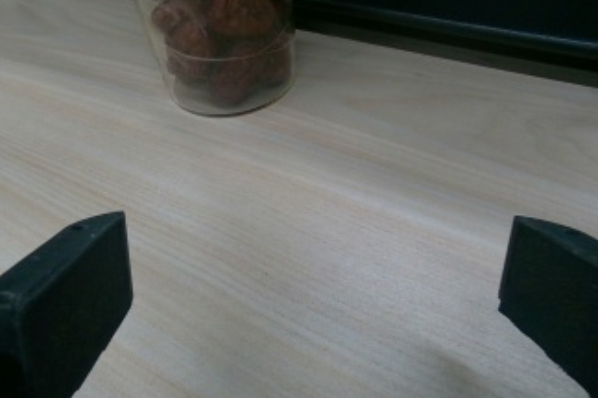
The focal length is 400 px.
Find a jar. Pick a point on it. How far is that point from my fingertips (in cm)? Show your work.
Where the fingertips would meet: at (309, 223), depth ≈ 11.2 cm
Jar: at (216, 21), depth ≈ 15.7 cm
Ahead = object depth − fingertip depth = 15.7 − 11.2 = 4.5 cm
Right of the fingertips ≈ -3.3 cm
Down from the fingertips ≈ -7.7 cm
Straight-line distance = √(ahead² + right² + down²) = √(4.5² + (-3.3)² + (-7.7)²) = 9.5 cm
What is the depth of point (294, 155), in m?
0.166
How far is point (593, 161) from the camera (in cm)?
15.0
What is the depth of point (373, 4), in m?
0.206
